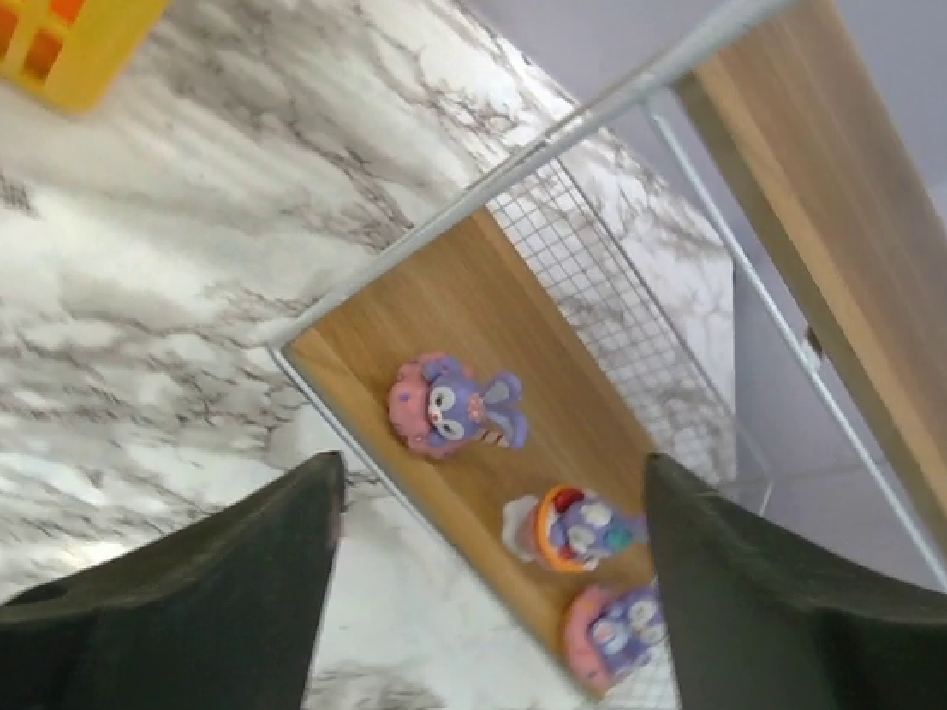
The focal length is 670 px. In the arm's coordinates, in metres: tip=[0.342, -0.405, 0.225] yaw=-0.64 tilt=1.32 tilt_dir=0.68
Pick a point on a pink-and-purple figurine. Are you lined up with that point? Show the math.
Pink-and-purple figurine: pixel (442, 409)
Spot straight below the gripper: (175, 547)
Offset right in the image: about 0.098 m
Offset up in the image: about 0.071 m
Image right, in the arm's axes = (cos(yaw), sin(yaw)) = (cos(-0.64), sin(-0.64)) = (0.802, -0.597)
Image up, in the arm's axes = (-sin(yaw), cos(yaw)) = (0.597, 0.802)
Move = offset right * image right + offset up * image up = 0.098 * (0.802, -0.597) + 0.071 * (0.597, 0.802) = (0.121, -0.002) m
Goal = tip + move = (0.342, -0.405) + (0.121, -0.002) = (0.463, -0.407) m
Distance to move = sqrt(0.121^2 + (-0.002)^2) = 0.121 m
Lined up (within 0.02 m)? 0.121 >= 0.02, so no
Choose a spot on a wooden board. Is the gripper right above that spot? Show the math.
Wooden board: pixel (466, 298)
Spot straight below the gripper: (175, 547)
Offset right in the image: about 0.144 m
Offset up in the image: about 0.166 m
Image right, in the arm's axes = (cos(yaw), sin(yaw)) = (cos(-0.64), sin(-0.64)) = (0.802, -0.597)
Image up, in the arm's axes = (-sin(yaw), cos(yaw)) = (0.597, 0.802)
Move = offset right * image right + offset up * image up = 0.144 * (0.802, -0.597) + 0.166 * (0.597, 0.802) = (0.215, 0.047) m
Goal = tip + move = (0.342, -0.405) + (0.215, 0.047) = (0.557, -0.358) m
Distance to move = sqrt(0.215^2 + 0.047^2) = 0.220 m
Lined up (within 0.02 m)? 0.220 >= 0.02, so no
